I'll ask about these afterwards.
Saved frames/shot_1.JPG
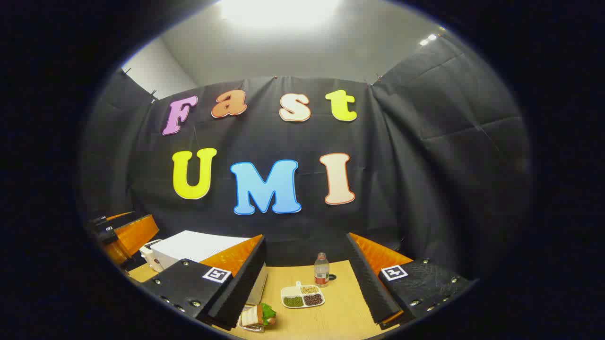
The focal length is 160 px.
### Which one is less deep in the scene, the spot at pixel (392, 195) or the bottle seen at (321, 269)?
bottle seen at (321, 269)

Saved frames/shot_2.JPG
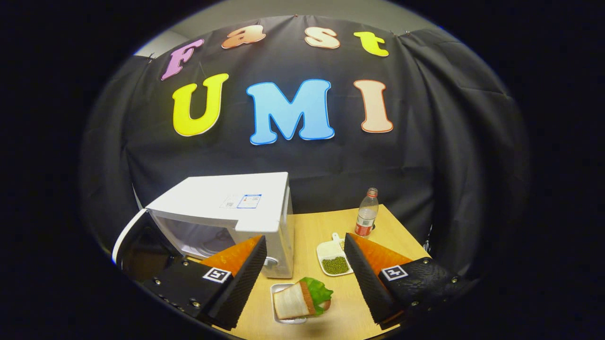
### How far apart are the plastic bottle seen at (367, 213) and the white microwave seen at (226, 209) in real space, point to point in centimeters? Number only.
38.8

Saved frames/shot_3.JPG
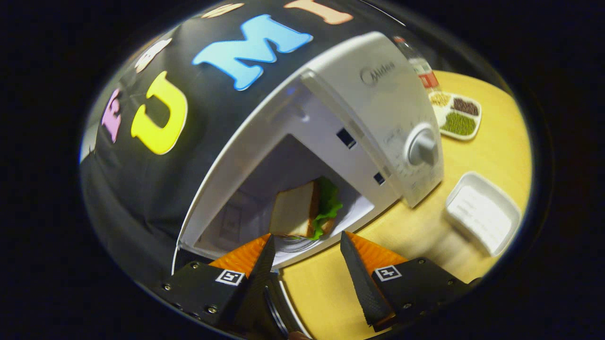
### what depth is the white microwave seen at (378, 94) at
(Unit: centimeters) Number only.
7.2

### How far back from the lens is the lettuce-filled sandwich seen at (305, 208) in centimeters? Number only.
23.8

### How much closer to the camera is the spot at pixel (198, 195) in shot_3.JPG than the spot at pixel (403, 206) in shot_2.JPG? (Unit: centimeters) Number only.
56.1

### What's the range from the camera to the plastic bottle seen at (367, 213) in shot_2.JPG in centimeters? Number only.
41.7

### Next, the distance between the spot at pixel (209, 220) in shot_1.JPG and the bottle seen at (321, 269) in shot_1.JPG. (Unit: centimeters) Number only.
60.9

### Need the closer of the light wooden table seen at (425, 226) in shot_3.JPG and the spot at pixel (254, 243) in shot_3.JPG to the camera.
spot at pixel (254, 243) in shot_3.JPG

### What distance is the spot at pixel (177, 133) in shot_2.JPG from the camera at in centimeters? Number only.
49.9

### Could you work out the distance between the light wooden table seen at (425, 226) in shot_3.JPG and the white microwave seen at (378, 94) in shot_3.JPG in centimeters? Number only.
22.0

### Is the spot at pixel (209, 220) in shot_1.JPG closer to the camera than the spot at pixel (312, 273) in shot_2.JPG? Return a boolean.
false

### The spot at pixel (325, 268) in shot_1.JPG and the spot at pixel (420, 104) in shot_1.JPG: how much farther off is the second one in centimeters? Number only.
7.2

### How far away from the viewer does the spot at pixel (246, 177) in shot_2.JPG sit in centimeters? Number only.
49.0

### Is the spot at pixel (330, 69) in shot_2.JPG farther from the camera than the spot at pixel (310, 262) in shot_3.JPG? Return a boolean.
true

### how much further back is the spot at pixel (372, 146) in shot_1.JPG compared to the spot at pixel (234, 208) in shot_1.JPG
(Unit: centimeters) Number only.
12.8

